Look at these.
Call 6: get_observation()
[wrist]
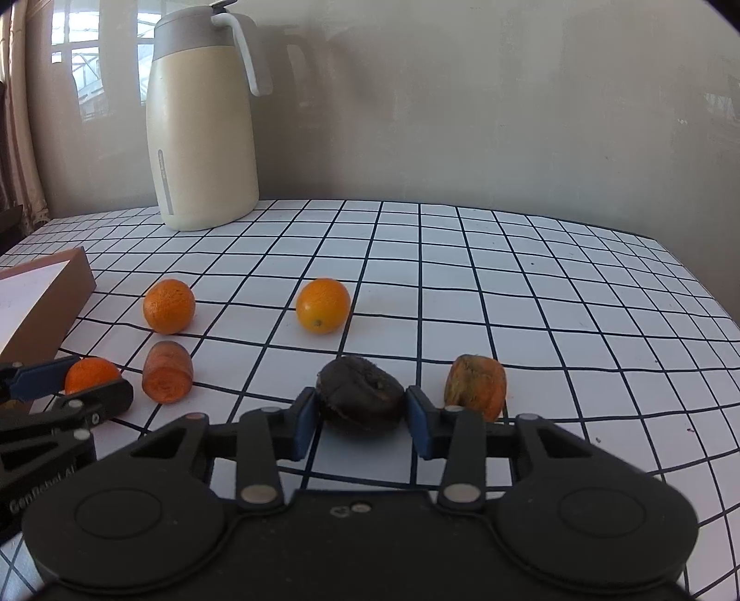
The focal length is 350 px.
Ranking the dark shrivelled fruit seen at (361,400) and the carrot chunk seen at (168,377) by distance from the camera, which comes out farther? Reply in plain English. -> Farther: the carrot chunk
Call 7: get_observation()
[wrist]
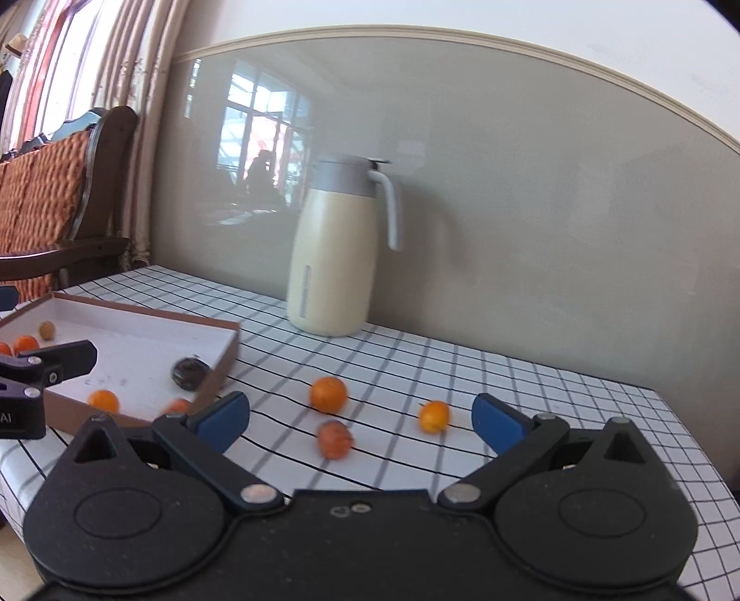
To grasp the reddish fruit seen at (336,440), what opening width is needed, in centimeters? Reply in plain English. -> Around 3.2 centimetres across.
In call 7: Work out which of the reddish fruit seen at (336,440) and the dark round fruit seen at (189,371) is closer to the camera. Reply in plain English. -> The reddish fruit is closest.
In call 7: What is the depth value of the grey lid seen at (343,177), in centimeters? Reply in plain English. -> 46.5 centimetres.
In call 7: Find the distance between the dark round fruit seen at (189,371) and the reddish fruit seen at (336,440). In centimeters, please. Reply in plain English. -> Around 17.3 centimetres, point to point.
